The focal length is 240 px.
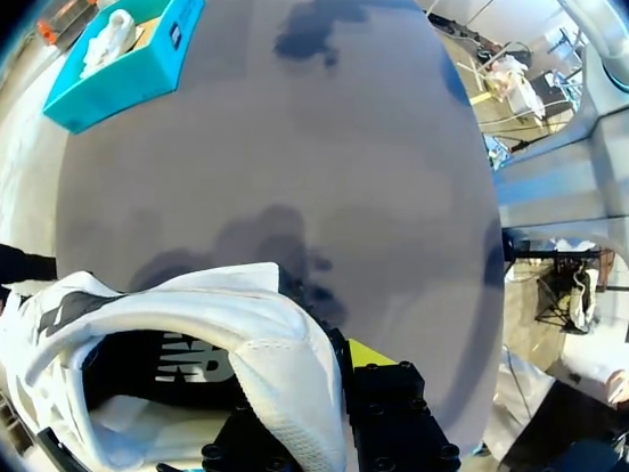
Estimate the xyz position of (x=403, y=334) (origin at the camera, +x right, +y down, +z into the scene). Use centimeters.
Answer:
(15.1, 16.8, 36.7)

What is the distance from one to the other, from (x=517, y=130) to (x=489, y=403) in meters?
2.228

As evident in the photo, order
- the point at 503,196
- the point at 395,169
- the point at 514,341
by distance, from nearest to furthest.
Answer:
1. the point at 395,169
2. the point at 503,196
3. the point at 514,341

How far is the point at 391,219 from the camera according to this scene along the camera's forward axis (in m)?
0.377

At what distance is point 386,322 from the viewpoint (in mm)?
365

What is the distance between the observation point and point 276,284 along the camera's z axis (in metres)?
0.123

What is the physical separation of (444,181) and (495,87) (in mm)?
1991

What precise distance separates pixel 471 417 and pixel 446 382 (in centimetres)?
19.6

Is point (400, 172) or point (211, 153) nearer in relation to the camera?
point (211, 153)

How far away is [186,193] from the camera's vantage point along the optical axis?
0.338 meters

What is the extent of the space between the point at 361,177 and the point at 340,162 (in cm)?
4.2

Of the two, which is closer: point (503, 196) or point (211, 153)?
point (211, 153)

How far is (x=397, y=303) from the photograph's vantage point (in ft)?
1.211

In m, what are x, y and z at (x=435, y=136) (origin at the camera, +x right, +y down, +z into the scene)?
(0.235, -0.201, 0.403)

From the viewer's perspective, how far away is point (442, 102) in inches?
16.33

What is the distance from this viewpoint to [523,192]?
543 mm

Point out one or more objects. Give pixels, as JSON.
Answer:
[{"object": "white shoe", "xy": [260, 317]}]

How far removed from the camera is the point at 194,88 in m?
0.349
